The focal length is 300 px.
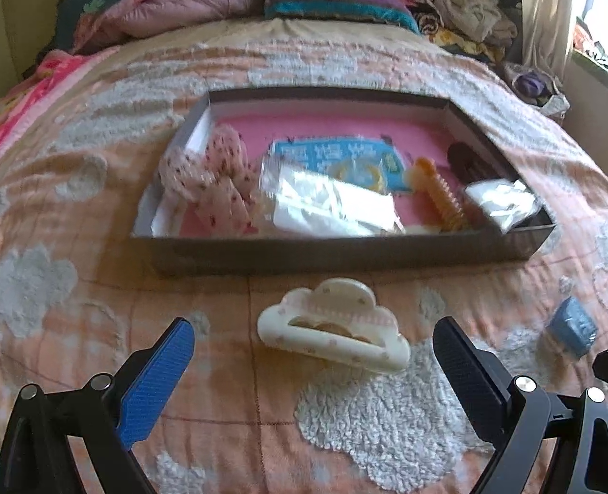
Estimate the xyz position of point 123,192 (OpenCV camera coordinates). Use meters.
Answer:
(-0.162, -0.048, 0.226)

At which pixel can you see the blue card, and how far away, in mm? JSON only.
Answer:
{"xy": [336, 157], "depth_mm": 258}

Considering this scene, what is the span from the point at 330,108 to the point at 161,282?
259 mm

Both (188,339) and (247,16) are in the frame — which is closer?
(188,339)

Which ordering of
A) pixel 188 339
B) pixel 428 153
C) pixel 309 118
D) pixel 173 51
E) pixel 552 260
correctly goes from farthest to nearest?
pixel 173 51, pixel 309 118, pixel 428 153, pixel 552 260, pixel 188 339

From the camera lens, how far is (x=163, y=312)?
163 mm

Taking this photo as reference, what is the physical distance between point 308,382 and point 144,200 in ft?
0.492

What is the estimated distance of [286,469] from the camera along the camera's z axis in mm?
116

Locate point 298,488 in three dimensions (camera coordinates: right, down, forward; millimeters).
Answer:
(-4, 120, 109)

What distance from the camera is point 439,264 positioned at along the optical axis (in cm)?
18.6

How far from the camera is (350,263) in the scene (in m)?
0.176

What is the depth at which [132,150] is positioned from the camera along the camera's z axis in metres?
0.269

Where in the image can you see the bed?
(49,222)

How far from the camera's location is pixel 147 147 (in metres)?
0.274

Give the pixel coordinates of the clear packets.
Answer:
(332,208)

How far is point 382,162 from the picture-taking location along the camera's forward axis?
0.255 metres

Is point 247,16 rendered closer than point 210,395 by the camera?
No

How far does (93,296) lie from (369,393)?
0.187m

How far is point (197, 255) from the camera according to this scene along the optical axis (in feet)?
0.532

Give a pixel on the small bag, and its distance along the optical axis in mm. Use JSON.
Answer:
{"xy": [501, 199], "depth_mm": 167}

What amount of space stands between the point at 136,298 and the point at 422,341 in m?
0.180

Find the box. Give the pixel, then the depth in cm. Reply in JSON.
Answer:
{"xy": [336, 252], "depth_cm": 16.4}
